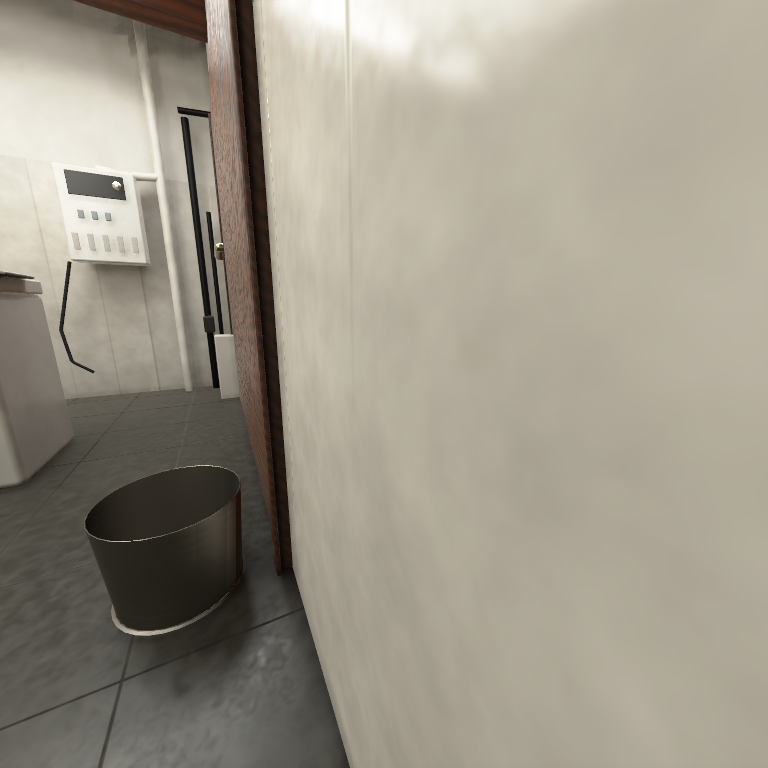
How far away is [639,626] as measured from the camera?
4.77 inches

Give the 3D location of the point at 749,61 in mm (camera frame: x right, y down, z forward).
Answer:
(94, -83, 84)

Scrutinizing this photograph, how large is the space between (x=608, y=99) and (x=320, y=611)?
0.836 meters

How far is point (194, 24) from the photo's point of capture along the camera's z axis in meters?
2.244

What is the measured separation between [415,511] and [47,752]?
0.921 m

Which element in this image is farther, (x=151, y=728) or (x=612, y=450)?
(x=151, y=728)

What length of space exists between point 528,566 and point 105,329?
3.690m

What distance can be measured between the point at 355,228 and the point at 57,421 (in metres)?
2.319

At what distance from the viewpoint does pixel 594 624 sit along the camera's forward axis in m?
0.137

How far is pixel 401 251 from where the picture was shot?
0.246m

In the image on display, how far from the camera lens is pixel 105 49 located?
2467mm

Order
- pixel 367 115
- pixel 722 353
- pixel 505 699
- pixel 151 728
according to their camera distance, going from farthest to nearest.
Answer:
1. pixel 151 728
2. pixel 367 115
3. pixel 505 699
4. pixel 722 353

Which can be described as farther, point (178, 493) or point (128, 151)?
point (128, 151)

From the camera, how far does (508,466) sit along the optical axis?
0.171 m

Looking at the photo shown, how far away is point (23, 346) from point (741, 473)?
234.6 cm

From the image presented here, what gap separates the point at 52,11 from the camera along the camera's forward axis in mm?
2313

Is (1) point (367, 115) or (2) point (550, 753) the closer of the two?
(2) point (550, 753)

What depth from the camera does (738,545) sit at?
0.310ft

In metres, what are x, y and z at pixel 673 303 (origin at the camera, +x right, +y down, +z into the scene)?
(0.092, -0.025, 0.103)

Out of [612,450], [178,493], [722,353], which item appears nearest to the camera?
[722,353]

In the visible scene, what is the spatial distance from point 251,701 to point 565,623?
83.9 cm

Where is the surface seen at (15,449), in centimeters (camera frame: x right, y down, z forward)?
(-161.9, 28.8, 142.2)

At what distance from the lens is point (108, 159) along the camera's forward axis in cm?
260.2
